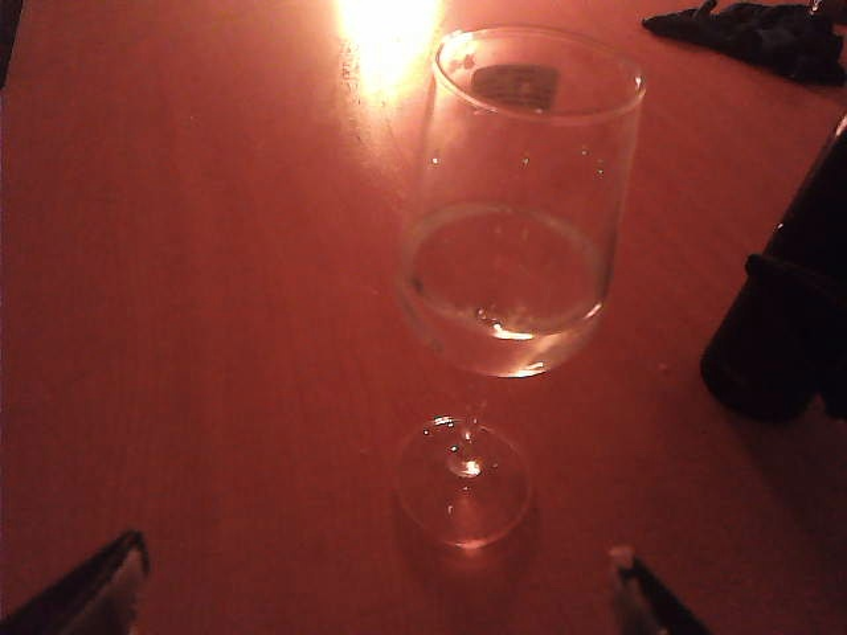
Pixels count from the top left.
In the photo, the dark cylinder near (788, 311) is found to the right of the gripper.
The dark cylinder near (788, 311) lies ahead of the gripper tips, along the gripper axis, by 8 inches.
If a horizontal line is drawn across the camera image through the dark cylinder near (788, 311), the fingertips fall below it.
